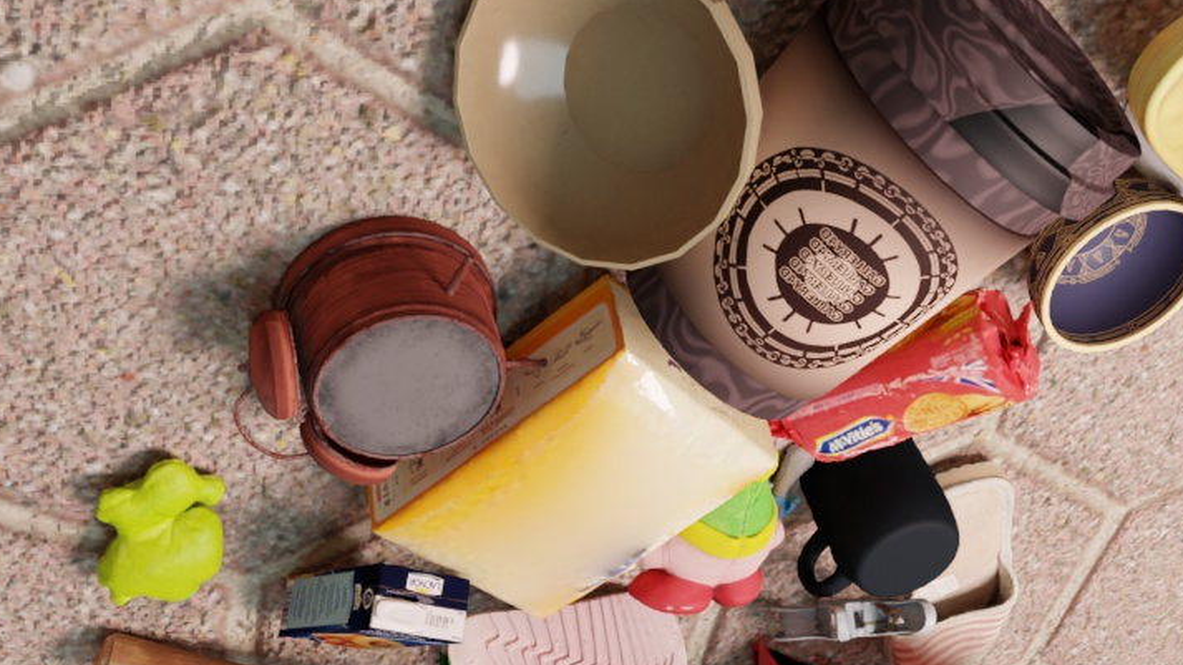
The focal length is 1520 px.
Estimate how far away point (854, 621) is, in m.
1.074
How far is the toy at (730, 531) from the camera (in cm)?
99.4
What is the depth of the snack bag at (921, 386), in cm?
92.1
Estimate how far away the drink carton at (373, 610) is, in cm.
92.0
